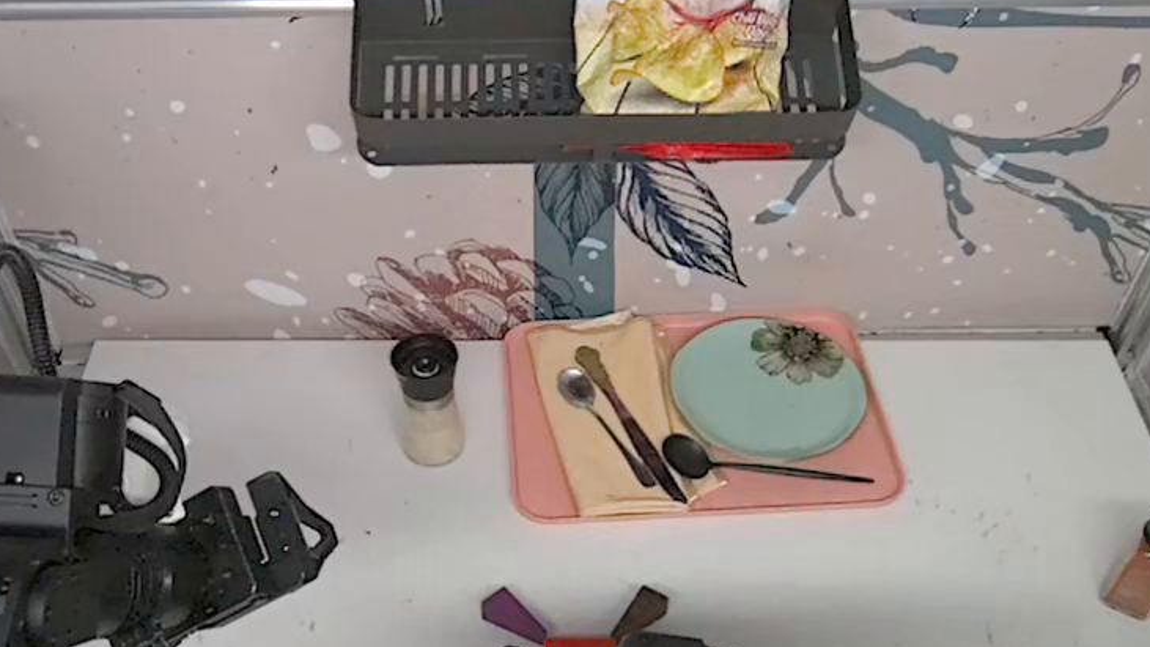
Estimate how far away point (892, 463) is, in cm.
112.1
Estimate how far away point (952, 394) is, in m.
1.183
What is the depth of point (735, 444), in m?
1.121
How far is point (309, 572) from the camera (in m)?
0.618
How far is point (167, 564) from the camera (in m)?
0.586
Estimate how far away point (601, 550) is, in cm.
107.3
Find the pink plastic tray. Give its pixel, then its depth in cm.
(648, 416), 115.3 cm
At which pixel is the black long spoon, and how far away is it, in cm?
(685, 454), 110.8 cm
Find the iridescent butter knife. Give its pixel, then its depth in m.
(667, 480), 1.104 m
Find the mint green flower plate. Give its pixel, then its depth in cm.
(740, 389), 117.4 cm
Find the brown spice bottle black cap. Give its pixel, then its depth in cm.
(1141, 586), 97.6 cm
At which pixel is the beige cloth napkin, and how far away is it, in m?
(600, 477), 1.106 m
